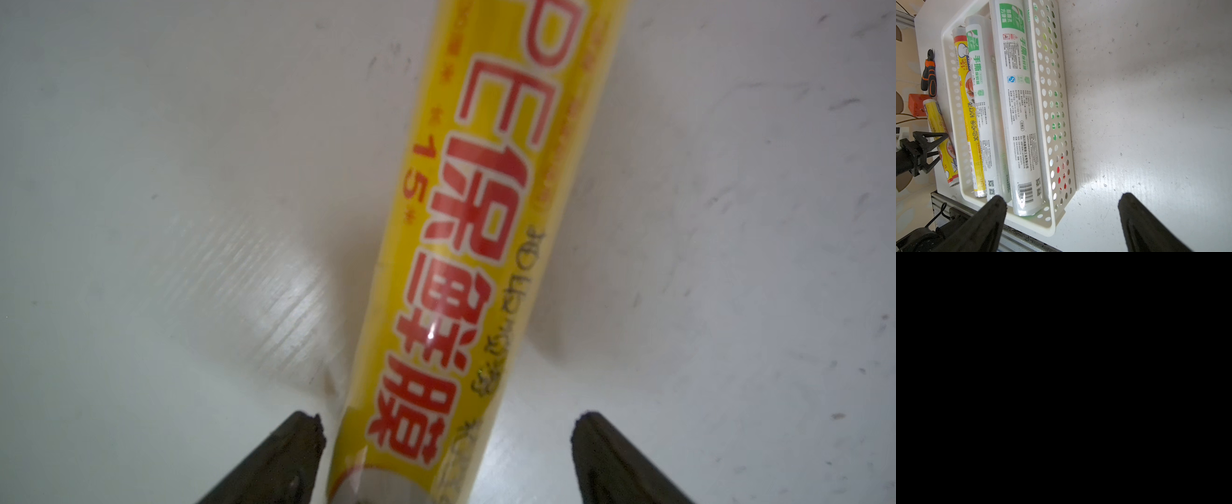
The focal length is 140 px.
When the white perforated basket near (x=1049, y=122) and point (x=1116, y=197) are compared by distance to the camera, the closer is the white perforated basket near (x=1049, y=122).
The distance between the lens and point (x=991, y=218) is 0.080 m.
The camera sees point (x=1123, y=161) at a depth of 0.211 m.
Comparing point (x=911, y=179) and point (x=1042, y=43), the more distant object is point (x=911, y=179).
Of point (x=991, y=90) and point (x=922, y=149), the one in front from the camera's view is point (x=991, y=90).
